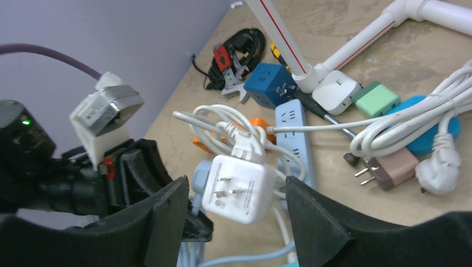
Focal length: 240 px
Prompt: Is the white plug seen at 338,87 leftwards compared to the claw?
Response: No.

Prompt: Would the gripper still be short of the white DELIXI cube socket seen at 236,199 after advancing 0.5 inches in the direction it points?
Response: Yes.

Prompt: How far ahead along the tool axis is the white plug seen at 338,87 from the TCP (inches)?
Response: 8.2

